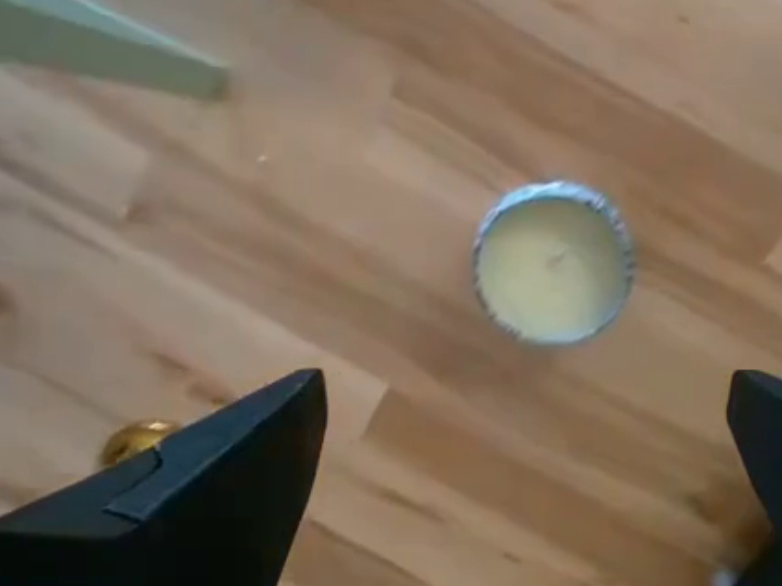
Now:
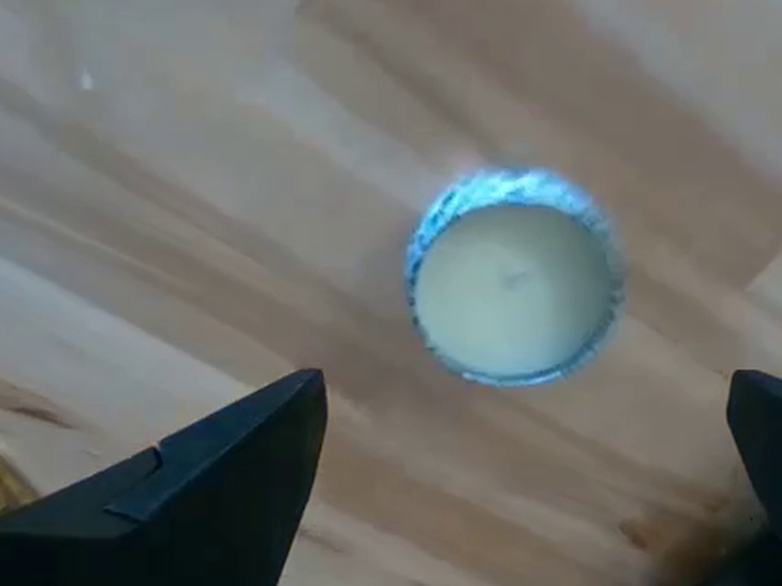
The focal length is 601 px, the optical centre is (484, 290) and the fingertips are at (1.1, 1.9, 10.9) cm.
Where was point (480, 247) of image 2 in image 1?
[518, 232]
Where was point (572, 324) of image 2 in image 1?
[601, 291]
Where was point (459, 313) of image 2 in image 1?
[512, 288]
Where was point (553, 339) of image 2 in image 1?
[589, 304]
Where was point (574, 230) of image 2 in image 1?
[590, 214]
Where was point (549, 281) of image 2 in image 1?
[580, 259]
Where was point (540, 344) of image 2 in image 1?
[579, 310]
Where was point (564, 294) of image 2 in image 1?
[593, 268]
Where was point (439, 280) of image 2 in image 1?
[495, 261]
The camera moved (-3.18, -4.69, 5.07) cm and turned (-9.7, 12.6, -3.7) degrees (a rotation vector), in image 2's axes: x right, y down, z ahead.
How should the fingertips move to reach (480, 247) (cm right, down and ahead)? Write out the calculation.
Same point in image 1: (518, 232)
Lens distortion: small
Corrected for the turn = (518, 232) rotated by (9.7, -12.6, 3.7) degrees = (391, 123)
Shift in y = 123 − 247 = -124 px
Pixels from centre = 123 − 290 = -167 px
Depth = (focal length × move down − pixels from centre × move ahead) / shift = (601 × (-4.69) − (-167) × 5.07) / (-124) = (-2818.69 − (-846.69)) / (-124) = -1972 / (-124) = 15.9 cm
Right of the camera = (x − centre x) × depth / focal length = (480 − 484) × 15.9 / 601 = -0.1 cm
Down from the camera = (y − centre y) × depth / focal length = (247 − 290) × 15.9 / 601 = -1.1 cm
Offset = (right, down, depth) − fingertips = (-0.1, -1.1, 15.9) − (1.1, 1.9, 10.9) = (-1.2, -3.0, 5.0) cm
Between the fingers? no
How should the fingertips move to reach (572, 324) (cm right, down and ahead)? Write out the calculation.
Same point in image 1: (601, 291)
Lens distortion: small
Corrected for the turn = (601, 291) rotated by (9.7, -12.6, 3.7) degrees = (471, 192)
Shift in y = 192 − 324 = -132 px
Pixels from centre = 192 − 290 = -98 px
Depth = (focal length × move down − pixels from centre × move ahead) / shift = (601 × (-4.69) − (-98) × 5.07) / (-132) = (-2818.69 − (-496.86)) / (-132) = -2321.83 / (-132) = 17.6 cm
Right of the camera = (x − centre x) × depth / focal length = (572 − 484) × 17.6 / 601 = 2.6 cm
Down from the camera = (y − centre y) × depth / focal length = (324 − 290) × 17.6 / 601 = 1.0 cm
Offset = (right, down, depth) − fingertips = (2.6, 1.0, 17.6) − (1.1, 1.9, 10.9) = (1.5, -0.9, 6.7) cm
Between the fingers? no
